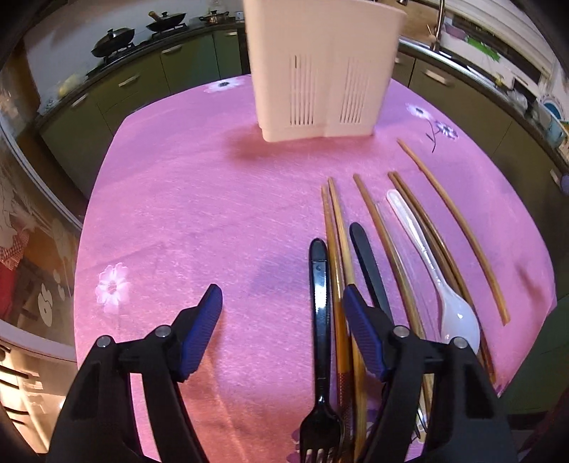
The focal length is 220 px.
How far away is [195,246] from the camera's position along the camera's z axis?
0.519ft

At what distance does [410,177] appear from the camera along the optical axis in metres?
0.193

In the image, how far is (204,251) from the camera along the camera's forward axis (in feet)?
0.513

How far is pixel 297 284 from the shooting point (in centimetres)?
14.3

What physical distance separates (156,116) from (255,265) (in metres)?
0.316

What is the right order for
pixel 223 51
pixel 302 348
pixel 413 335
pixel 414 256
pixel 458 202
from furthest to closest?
1. pixel 223 51
2. pixel 458 202
3. pixel 414 256
4. pixel 302 348
5. pixel 413 335

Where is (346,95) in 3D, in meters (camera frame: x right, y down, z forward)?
(0.062, -0.134, 0.177)

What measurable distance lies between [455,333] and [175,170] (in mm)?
291

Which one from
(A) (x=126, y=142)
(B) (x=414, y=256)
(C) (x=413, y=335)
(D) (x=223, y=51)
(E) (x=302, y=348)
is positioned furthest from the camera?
(D) (x=223, y=51)

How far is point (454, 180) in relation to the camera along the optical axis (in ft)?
0.638

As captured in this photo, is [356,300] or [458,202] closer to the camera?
[356,300]

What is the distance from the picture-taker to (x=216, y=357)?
0.118 meters

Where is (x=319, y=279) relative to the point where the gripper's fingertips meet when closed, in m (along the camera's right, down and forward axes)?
(0.025, -0.005, 0.011)

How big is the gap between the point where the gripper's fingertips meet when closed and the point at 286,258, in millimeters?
29

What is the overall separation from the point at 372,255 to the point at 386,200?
61 mm

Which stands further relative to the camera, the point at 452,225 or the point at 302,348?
the point at 452,225

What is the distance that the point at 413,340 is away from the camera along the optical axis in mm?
68

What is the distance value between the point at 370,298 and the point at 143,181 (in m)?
0.244

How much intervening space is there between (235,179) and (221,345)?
13.9cm

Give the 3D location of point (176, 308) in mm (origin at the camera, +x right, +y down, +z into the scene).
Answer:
(-74, 52, 134)

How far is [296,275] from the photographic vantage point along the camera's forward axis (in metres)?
0.146

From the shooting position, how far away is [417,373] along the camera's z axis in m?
0.052

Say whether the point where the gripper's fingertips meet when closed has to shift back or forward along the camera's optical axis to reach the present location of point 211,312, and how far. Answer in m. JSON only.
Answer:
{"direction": "back", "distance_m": 0.031}

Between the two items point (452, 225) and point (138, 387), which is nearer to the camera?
point (138, 387)

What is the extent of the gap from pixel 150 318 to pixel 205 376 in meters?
0.058

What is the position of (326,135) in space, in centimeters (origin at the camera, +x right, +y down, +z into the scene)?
(4.8, -10.8, 22.2)

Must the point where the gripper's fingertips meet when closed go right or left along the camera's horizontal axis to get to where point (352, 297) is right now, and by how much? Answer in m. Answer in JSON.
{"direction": "right", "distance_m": 0.036}
